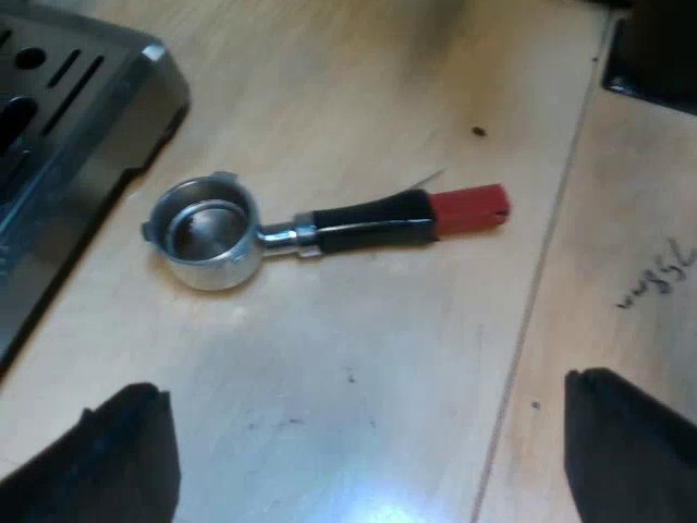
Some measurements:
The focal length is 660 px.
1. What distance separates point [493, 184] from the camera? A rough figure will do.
Around 430 millimetres.
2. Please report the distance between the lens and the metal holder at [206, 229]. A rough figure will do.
It's about 394 millimetres away.
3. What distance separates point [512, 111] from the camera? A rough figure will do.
463 millimetres, roughly.
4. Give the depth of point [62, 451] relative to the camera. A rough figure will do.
90 millimetres.
